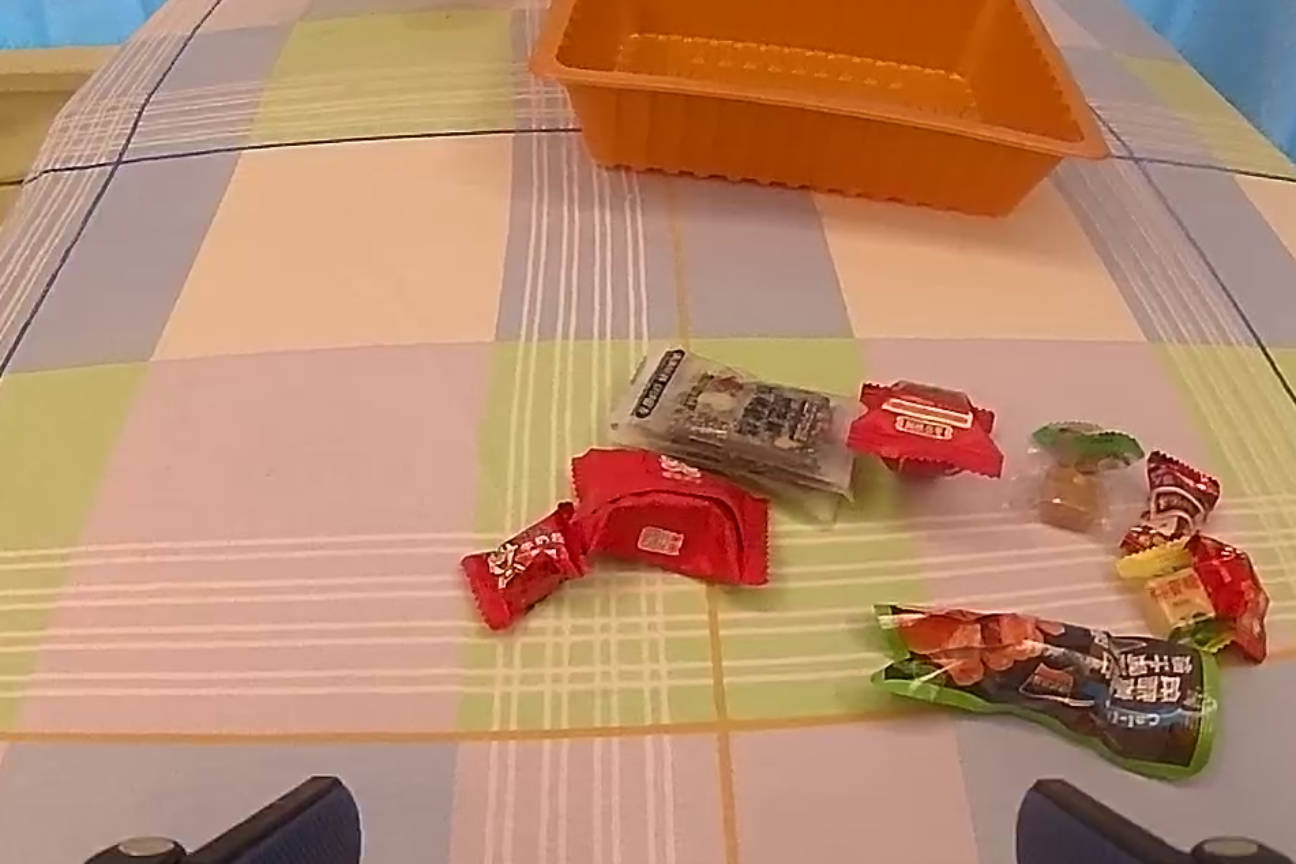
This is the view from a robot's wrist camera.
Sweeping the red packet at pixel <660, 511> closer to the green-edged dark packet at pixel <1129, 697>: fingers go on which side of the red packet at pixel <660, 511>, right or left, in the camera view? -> left
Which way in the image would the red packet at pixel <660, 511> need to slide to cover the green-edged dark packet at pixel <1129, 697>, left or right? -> right
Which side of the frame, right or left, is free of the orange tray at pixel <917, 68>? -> left
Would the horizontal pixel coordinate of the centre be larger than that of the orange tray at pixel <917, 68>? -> no
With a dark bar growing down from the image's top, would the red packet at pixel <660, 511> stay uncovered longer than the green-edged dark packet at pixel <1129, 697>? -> no
